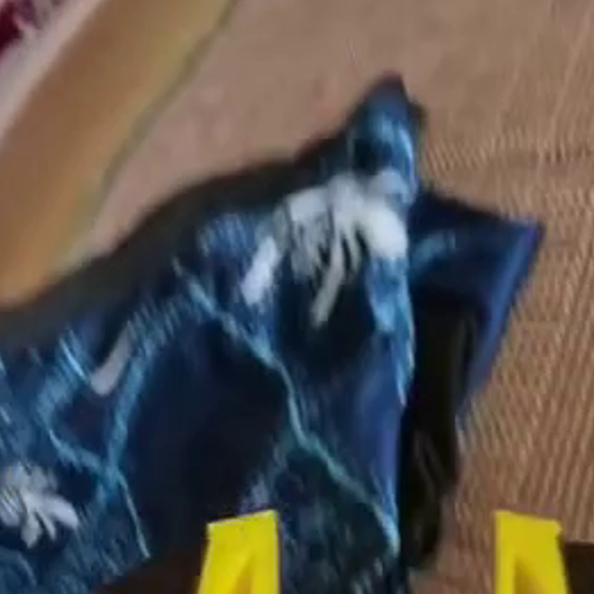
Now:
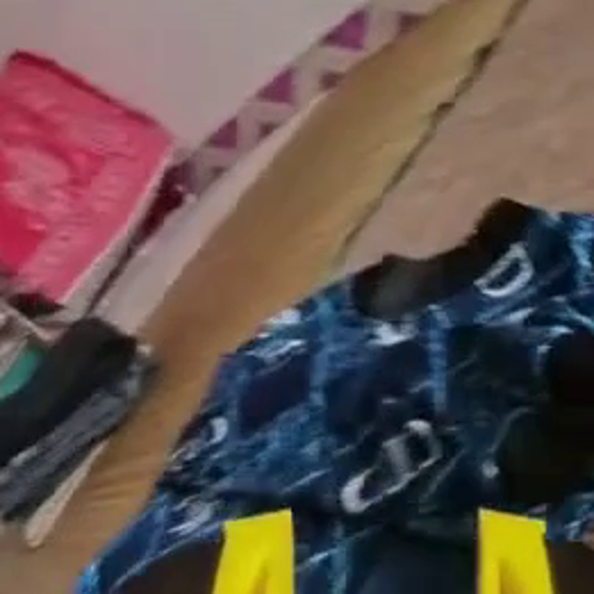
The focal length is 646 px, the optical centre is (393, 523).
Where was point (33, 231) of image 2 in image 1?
out of view
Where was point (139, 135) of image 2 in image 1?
out of view
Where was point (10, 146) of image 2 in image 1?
out of view
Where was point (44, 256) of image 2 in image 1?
out of view
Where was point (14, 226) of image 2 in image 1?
out of view
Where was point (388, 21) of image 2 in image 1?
out of view
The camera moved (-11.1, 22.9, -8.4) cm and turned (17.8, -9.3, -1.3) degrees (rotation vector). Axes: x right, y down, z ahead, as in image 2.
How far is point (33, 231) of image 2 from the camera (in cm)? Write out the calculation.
In image 1: out of view, so can't triangulate
Depth by eye ≈ 239.4 cm
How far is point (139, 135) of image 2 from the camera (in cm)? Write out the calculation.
In image 1: out of view, so can't triangulate
Depth by eye ≈ 251.4 cm
